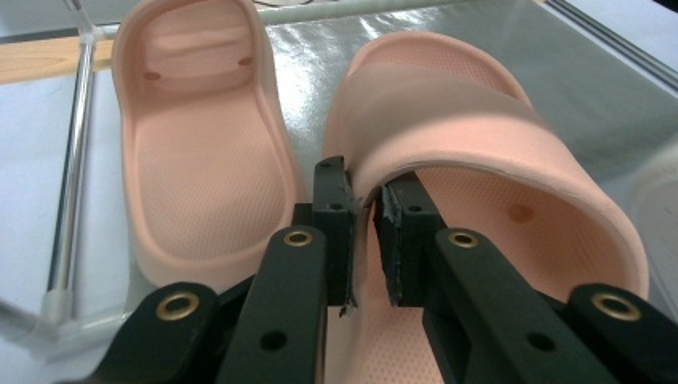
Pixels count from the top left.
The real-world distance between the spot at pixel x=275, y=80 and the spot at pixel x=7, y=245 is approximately 0.17 m.
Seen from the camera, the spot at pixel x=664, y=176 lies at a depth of 0.15 m.
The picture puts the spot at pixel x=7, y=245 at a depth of 0.18 m.
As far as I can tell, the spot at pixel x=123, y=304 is 0.16 m from the camera.
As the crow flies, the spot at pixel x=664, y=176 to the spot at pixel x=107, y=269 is 0.26 m.
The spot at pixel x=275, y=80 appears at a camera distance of 0.23 m.
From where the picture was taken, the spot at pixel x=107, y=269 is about 0.18 m away.
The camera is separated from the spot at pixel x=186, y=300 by 0.06 m.
